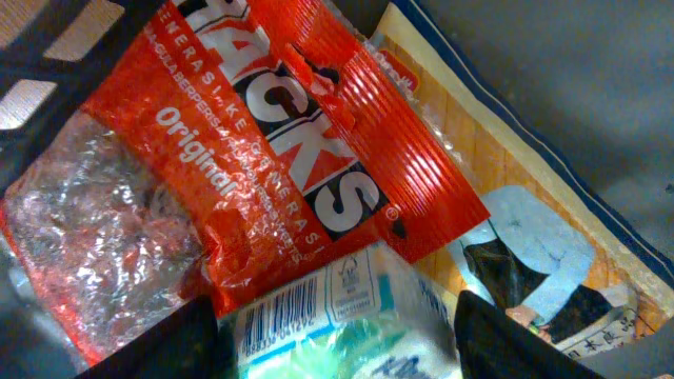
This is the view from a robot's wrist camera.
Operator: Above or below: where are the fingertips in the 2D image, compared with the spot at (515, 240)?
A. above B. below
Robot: B
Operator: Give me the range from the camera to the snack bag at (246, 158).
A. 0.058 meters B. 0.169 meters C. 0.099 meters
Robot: C
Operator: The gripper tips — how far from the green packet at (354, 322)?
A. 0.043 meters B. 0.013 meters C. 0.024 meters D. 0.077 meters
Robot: C
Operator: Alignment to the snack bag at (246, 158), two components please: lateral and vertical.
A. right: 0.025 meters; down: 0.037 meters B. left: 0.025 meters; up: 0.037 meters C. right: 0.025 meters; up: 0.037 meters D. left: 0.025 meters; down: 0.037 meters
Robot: B
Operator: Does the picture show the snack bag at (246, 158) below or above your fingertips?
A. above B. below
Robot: A
